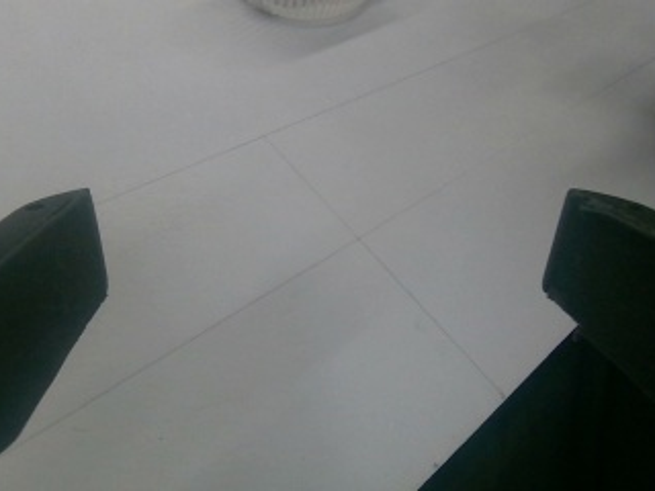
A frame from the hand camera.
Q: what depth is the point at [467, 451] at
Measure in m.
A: approximately 0.197 meters
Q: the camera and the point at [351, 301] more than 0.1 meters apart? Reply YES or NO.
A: YES
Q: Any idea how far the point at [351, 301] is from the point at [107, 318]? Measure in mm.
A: approximately 116 millimeters
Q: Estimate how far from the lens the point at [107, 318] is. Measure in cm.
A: approximately 19.3 centimeters
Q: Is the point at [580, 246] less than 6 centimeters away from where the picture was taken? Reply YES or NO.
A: NO
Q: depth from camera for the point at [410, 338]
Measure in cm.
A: approximately 22.1 centimeters
